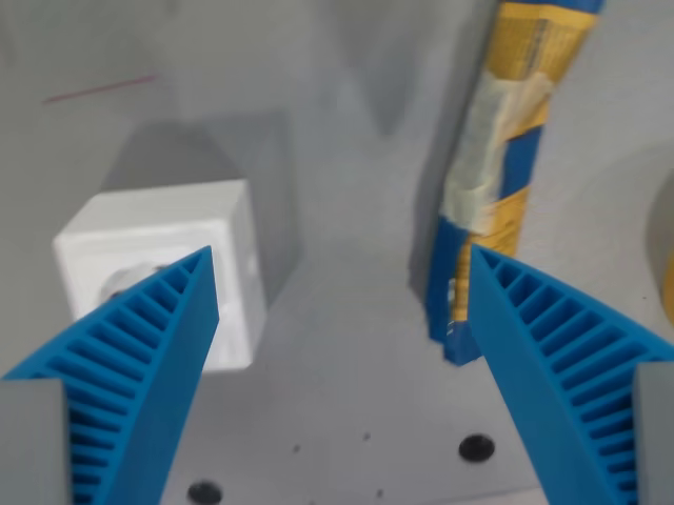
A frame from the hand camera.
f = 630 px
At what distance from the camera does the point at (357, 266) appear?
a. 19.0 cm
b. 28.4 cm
b
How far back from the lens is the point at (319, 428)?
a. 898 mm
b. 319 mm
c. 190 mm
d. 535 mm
b
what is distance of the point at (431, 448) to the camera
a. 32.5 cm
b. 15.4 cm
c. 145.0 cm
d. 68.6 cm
a
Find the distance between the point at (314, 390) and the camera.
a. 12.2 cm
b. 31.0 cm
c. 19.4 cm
b
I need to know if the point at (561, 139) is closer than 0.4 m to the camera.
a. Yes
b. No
a
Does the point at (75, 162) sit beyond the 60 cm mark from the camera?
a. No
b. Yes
a
